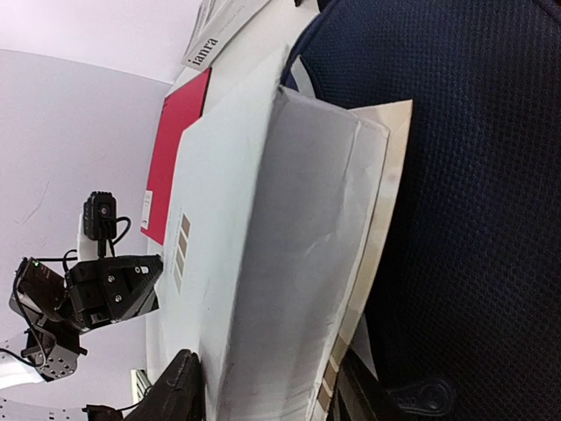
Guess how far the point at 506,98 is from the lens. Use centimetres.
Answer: 6.2 cm
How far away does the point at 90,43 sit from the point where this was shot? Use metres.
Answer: 0.544 m
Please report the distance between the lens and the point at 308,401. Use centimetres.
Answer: 8.4 cm
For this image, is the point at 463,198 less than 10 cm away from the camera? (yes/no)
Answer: yes
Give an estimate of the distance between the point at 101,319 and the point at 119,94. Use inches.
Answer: 24.4 in
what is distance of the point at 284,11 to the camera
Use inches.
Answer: 11.3 in
